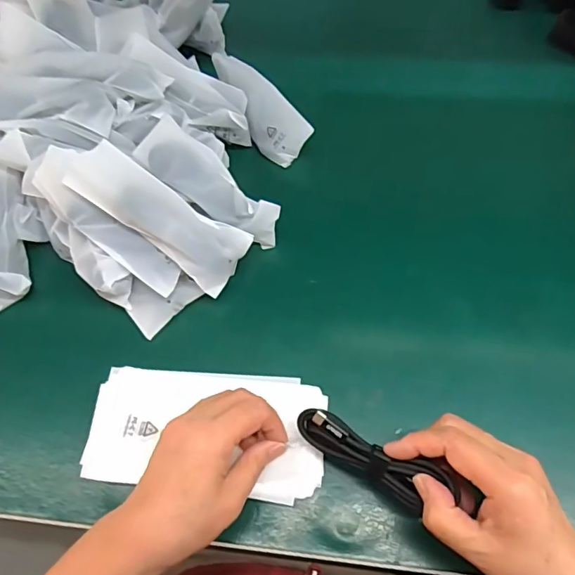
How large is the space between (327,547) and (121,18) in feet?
1.710

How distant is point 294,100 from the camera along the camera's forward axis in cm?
55.8

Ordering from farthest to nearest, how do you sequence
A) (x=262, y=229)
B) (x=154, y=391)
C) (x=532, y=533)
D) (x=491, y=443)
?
(x=262, y=229) → (x=154, y=391) → (x=491, y=443) → (x=532, y=533)

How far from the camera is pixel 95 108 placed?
0.447 meters

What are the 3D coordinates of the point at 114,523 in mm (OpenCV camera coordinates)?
(-106, 144, 292)

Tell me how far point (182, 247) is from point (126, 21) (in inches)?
10.47

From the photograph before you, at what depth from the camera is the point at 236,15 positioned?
0.594m

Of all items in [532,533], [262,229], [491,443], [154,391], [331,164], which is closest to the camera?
[532,533]

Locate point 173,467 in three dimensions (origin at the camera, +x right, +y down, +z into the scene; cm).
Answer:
(-7.0, 11.1, 29.6)

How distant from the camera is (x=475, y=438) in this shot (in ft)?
0.978

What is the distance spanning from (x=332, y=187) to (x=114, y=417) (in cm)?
31.5

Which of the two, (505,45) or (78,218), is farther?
(505,45)

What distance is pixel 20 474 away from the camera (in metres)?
0.373

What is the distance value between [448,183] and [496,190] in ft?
0.164

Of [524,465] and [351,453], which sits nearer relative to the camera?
[524,465]

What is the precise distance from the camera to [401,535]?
344mm

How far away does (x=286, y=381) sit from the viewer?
0.399 metres

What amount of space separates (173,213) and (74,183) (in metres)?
0.084

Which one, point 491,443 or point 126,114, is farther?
point 126,114

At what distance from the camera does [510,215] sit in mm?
485

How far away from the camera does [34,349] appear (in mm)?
438

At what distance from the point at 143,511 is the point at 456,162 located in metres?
0.454

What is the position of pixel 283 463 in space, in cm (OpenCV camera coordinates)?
(-0.3, 13.1, 35.6)
